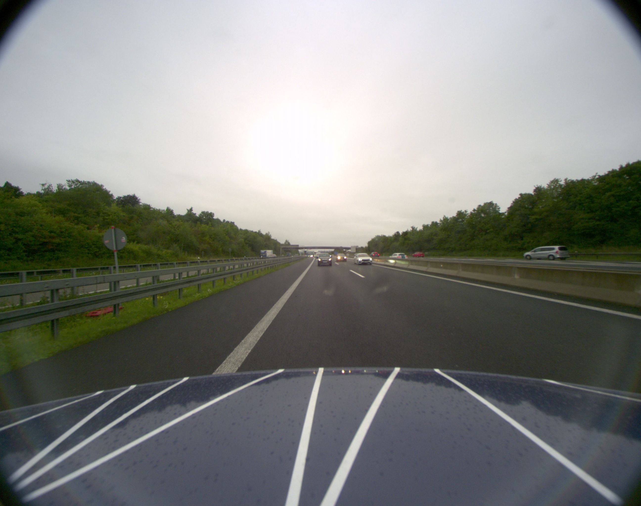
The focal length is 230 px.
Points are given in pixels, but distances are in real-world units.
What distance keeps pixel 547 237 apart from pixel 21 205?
6400 centimetres

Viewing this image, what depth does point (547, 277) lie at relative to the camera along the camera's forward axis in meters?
7.53

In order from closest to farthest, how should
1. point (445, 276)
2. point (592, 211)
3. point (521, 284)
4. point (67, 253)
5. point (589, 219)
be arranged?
point (521, 284) → point (445, 276) → point (67, 253) → point (589, 219) → point (592, 211)

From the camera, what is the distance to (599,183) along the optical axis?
31.8 metres

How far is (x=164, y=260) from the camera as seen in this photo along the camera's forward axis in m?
30.0

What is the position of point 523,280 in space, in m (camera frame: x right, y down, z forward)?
(7.59, 0.95, 8.46)

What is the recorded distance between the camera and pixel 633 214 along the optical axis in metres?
29.4

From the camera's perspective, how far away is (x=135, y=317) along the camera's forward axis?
6.60m

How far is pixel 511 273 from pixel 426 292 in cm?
356

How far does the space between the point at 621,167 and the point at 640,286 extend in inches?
1830

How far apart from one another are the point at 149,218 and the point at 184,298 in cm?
6464

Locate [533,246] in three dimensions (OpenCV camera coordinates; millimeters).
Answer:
(36037, -1566, 38376)

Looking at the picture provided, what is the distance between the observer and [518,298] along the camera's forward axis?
7.44 metres

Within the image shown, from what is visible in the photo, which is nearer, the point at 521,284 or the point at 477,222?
the point at 521,284

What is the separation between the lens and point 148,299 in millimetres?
6430

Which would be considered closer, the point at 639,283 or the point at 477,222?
the point at 639,283

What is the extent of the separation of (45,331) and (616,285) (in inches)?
521

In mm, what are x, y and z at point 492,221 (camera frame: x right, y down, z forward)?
(43780, -8782, 57823)

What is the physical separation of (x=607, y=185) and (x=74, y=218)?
89.1 meters

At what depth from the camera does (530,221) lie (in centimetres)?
4392

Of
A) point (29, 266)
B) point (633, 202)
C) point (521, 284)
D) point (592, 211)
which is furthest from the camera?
point (592, 211)

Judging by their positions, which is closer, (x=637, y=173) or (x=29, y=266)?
(x=29, y=266)

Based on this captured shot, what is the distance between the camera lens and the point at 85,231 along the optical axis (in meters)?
21.8
